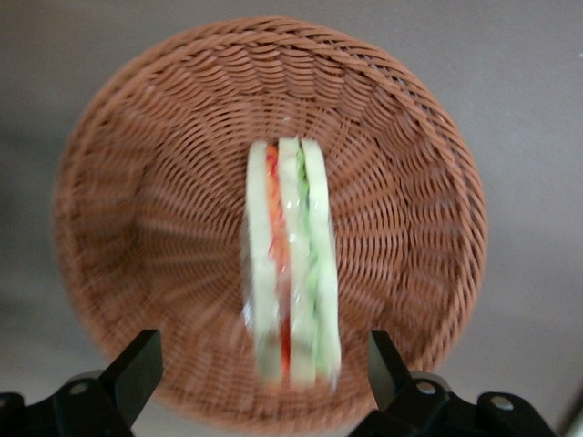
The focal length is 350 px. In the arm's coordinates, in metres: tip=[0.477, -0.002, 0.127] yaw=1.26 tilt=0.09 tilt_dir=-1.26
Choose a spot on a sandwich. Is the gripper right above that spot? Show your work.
Sandwich: at (290, 265)
Spot straight below the gripper: (274, 310)
Gap right in the picture: about 0.008 m
Gap up in the picture: about 0.022 m
Picture right, in the arm's axes = (cos(yaw), sin(yaw)) = (cos(1.26), sin(1.26)) = (0.306, 0.952)
Picture up, in the arm's axes = (-sin(yaw), cos(yaw)) = (-0.952, 0.306)
Move = gap right * picture right + gap up * picture up = 0.008 * (0.306, 0.952) + 0.022 * (-0.952, 0.306) = (-0.018, 0.014) m
Goal = tip + move = (0.477, -0.002) + (-0.018, 0.014) = (0.459, 0.012) m
Distance to move = sqrt((-0.018)^2 + 0.014^2) = 0.023 m
Lined up (within 0.02 m)? 0.023 >= 0.02, so no
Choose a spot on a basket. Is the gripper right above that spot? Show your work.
Basket: at (128, 210)
Spot straight below the gripper: (274, 310)
Gap right in the picture: about -0.128 m
Gap up in the picture: about 0.037 m
Picture right, in the arm's axes = (cos(yaw), sin(yaw)) = (cos(1.26), sin(1.26)) = (0.306, 0.952)
Picture up, in the arm's axes = (-sin(yaw), cos(yaw)) = (-0.952, 0.306)
Move = gap right * picture right + gap up * picture up = -0.128 * (0.306, 0.952) + 0.037 * (-0.952, 0.306) = (-0.074, -0.111) m
Goal = tip + move = (0.477, -0.002) + (-0.074, -0.111) = (0.403, -0.113) m
Distance to move = sqrt((-0.074)^2 + (-0.111)^2) = 0.133 m
Lined up (within 0.02 m)? 0.133 >= 0.02, so no
